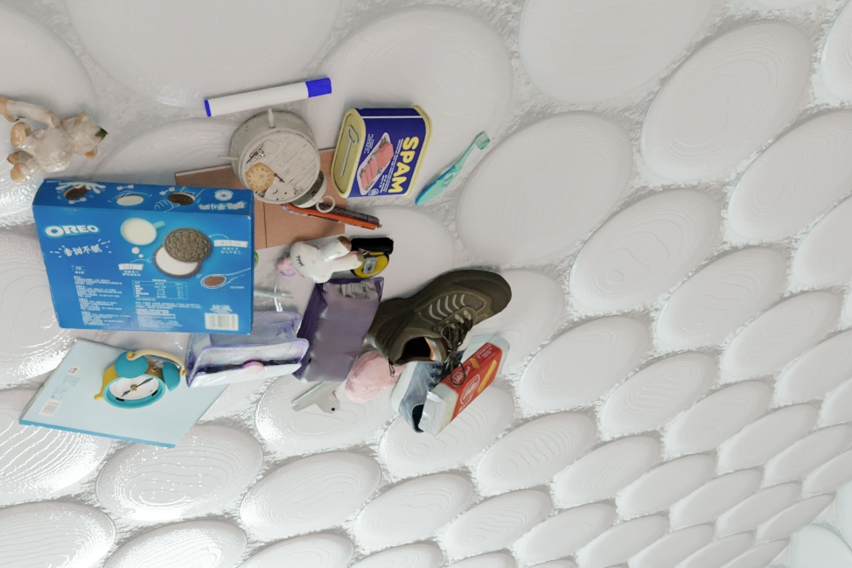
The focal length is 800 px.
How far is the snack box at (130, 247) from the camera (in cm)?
94.3
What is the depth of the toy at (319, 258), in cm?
106.9
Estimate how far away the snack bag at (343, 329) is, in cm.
118.0
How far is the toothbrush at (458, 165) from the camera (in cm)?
106.4
